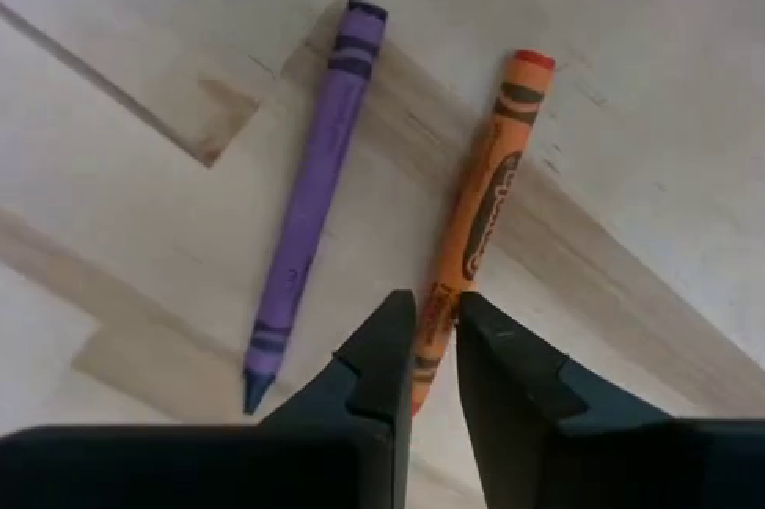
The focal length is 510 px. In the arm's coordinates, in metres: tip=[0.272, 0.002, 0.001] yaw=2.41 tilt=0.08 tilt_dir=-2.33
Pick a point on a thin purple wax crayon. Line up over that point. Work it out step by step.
Thin purple wax crayon: at (308, 212)
Going straight down, the gripper lands at: (444, 315)
Error right in the picture ~ -0.029 m
Error up in the picture ~ 0.024 m
Picture right, in the arm's axes = (cos(yaw), sin(yaw)) = (cos(2.41), sin(2.41)) = (-0.744, 0.668)
Picture up, in the arm's axes = (-sin(yaw), cos(yaw)) = (-0.668, -0.744)
Move = error right * picture right + error up * picture up = -0.029 * (-0.744, 0.668) + 0.024 * (-0.668, -0.744) = (0.006, -0.037) m
New position = tip + move = (0.272, 0.002) + (0.006, -0.037) = (0.278, -0.035) m
Length of the move = sqrt(0.006**2 + (-0.037)**2) = 0.037 m
Lined up before the move (within 0.02 m)? 0.037 >= 0.02, so no
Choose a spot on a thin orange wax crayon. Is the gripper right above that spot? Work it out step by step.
Thin orange wax crayon: at (481, 211)
Going straight down, the gripper lands at: (444, 315)
Error right in the picture ~ 0.007 m
Error up in the picture ~ 0.024 m
Picture right, in the arm's axes = (cos(yaw), sin(yaw)) = (cos(2.41), sin(2.41)) = (-0.744, 0.668)
Picture up, in the arm's axes = (-sin(yaw), cos(yaw)) = (-0.668, -0.744)
Move = error right * picture right + error up * picture up = 0.007 * (-0.744, 0.668) + 0.024 * (-0.668, -0.744) = (-0.021, -0.013) m
New position = tip + move = (0.272, 0.002) + (-0.021, -0.013) = (0.251, -0.011) m
Length of the move = sqrt((-0.021)**2 + (-0.013)**2) = 0.025 m
Lined up (within 0.02 m)? 0.025 >= 0.02, so no
